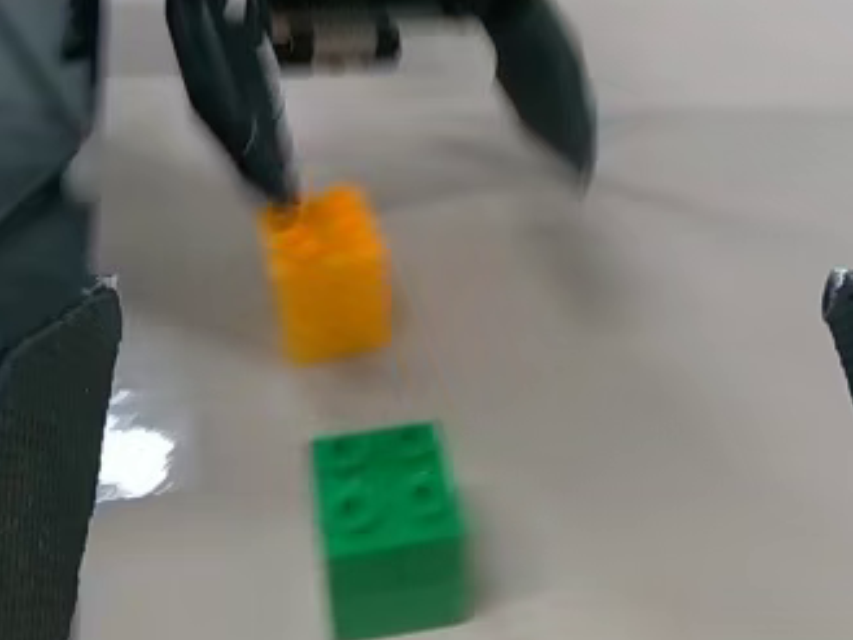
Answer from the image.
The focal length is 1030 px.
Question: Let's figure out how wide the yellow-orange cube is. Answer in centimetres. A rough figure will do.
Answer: 3 centimetres.

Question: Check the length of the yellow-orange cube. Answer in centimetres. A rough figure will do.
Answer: 5 centimetres.

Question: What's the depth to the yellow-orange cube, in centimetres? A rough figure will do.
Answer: 27 centimetres.

